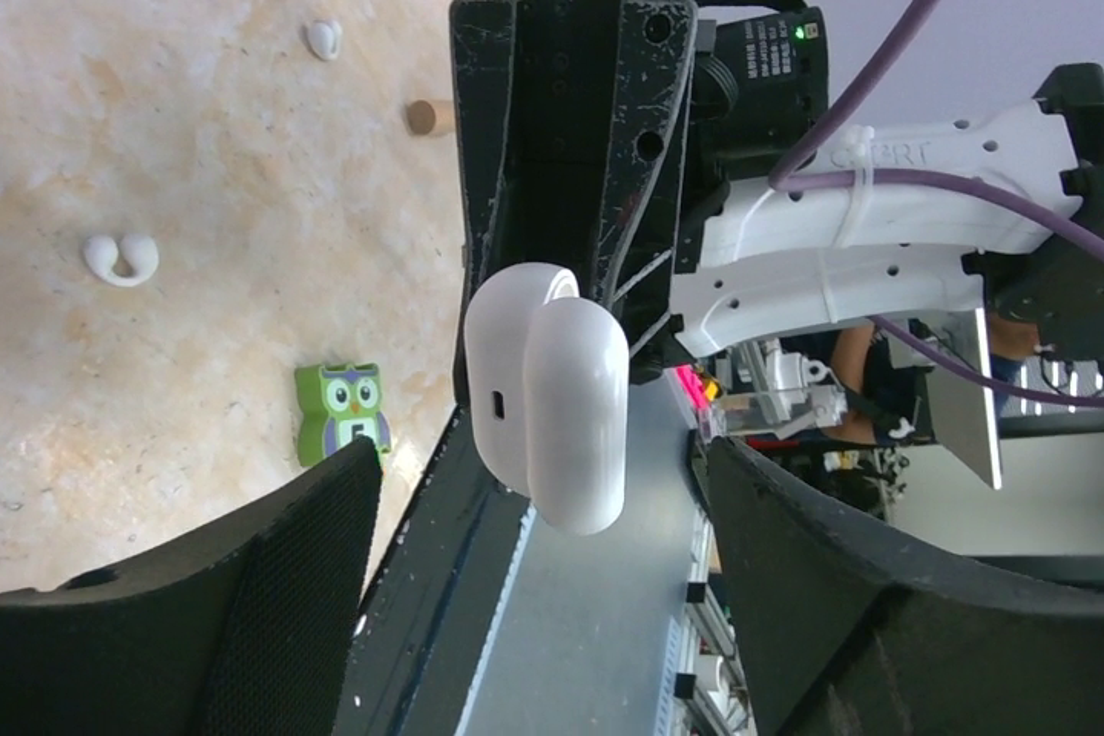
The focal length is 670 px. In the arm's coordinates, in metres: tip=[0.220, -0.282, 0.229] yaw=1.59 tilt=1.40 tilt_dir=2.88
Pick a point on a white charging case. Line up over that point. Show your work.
White charging case: pixel (558, 393)
Where the gripper would land: (60, 520)
Offset right in the image ~ -0.008 m (measured parallel to the ground, though from here the point appears right of the landing spot)
Offset up in the image ~ 0.011 m
Image right, in the arm's axes = (cos(yaw), sin(yaw)) = (cos(1.59), sin(1.59)) = (-0.019, 1.000)
Image up, in the arm's axes = (-sin(yaw), cos(yaw)) = (-1.000, -0.019)
Move = offset right * image right + offset up * image up = -0.008 * (-0.019, 1.000) + 0.011 * (-1.000, -0.019) = (-0.011, -0.008) m
New position = tip + move = (0.220, -0.282) + (-0.011, -0.008) = (0.209, -0.290) m
Length of the move = sqrt((-0.011)**2 + (-0.008)**2) = 0.014 m
Lined up to begin with (within 0.02 m)? 0.014 < 0.02, so yes
